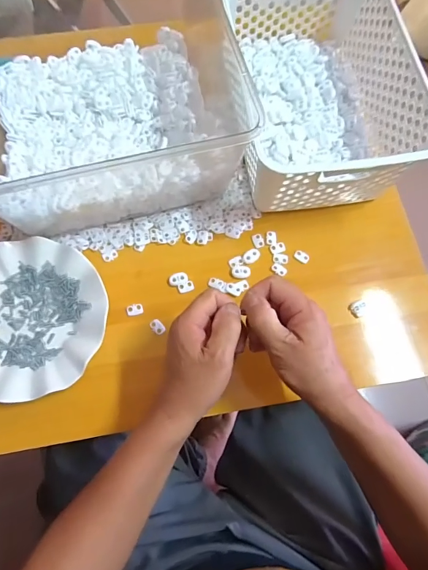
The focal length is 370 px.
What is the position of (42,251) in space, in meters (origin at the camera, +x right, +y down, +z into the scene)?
(-0.205, -0.039, 0.430)

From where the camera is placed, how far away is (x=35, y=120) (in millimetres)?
475

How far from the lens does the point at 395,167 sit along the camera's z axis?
41.9cm

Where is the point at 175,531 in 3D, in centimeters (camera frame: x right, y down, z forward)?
(-4.8, 29.8, 42.8)

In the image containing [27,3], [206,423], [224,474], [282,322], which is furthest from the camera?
[206,423]

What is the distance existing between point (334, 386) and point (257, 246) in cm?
21.0

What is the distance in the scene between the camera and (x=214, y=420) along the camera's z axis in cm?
82.4

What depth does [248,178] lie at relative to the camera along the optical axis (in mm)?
491

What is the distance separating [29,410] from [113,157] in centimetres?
31.0

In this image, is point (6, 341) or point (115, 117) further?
point (115, 117)

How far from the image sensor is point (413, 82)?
0.434 m

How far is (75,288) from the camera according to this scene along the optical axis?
423mm

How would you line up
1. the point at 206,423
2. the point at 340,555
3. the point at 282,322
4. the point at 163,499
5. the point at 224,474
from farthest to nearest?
the point at 206,423 > the point at 224,474 > the point at 163,499 > the point at 340,555 > the point at 282,322

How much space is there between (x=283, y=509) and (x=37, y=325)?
36.6 centimetres

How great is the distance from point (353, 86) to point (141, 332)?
0.443 m

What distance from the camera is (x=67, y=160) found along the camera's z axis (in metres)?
0.439

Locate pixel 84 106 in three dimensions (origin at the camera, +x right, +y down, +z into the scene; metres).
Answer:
(-0.172, -0.236, 0.488)

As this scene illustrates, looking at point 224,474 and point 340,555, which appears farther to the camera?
point 224,474

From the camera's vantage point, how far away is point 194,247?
462mm

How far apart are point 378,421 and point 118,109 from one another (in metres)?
0.474

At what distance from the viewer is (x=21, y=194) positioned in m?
0.395

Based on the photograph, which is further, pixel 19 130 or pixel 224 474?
pixel 224 474

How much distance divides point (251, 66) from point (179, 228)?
269mm
